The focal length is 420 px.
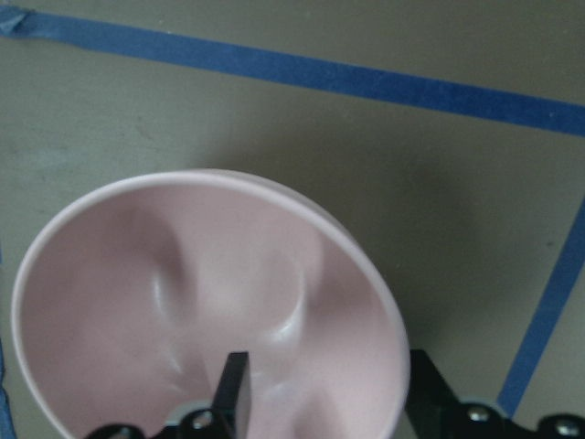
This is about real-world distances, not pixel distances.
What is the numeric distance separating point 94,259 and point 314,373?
91 millimetres

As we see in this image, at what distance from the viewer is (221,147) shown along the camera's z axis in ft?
0.522

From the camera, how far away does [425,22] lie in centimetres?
13.8

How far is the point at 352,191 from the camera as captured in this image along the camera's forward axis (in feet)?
0.525

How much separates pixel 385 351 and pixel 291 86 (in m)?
0.094

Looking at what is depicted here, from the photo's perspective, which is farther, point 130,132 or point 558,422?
point 130,132

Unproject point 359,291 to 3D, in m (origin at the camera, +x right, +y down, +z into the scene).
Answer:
(0.023, 0.024, 0.145)

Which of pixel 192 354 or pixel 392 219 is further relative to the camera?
pixel 192 354

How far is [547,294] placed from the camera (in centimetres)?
16.6

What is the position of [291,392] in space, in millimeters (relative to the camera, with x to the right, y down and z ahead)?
(-1, 68, 168)

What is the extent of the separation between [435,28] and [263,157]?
0.238 feet

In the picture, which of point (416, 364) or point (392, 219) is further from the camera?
point (392, 219)

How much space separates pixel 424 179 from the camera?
0.156 metres

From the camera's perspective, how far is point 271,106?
15.2 cm

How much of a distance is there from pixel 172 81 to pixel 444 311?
13.8 cm

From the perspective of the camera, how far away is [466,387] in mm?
185

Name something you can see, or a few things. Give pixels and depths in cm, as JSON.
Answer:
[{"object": "bowl", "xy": [138, 275], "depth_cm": 16.9}]

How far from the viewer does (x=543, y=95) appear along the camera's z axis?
14.2cm
